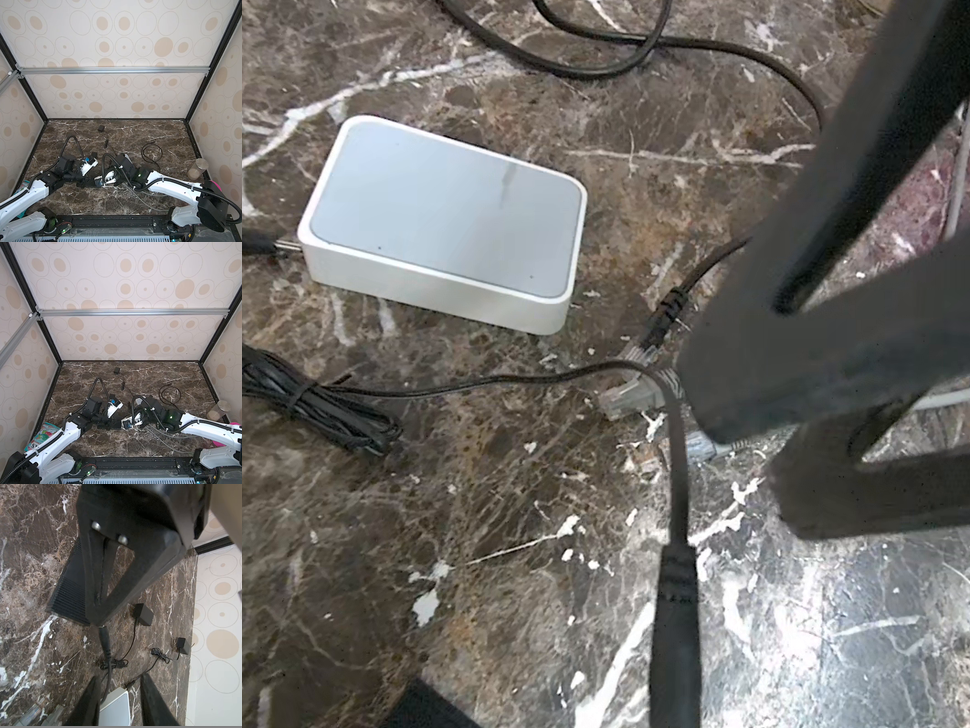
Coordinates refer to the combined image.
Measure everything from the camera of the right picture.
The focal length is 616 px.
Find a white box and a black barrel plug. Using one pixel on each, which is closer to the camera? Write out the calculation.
White box: pixel (448, 221), depth ~ 25.2 cm
Black barrel plug: pixel (674, 639), depth ~ 9.6 cm
Depths: 9.6 < 25.2
Answer: black barrel plug
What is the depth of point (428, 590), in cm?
21.4
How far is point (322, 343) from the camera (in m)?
0.24
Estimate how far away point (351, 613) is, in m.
0.20
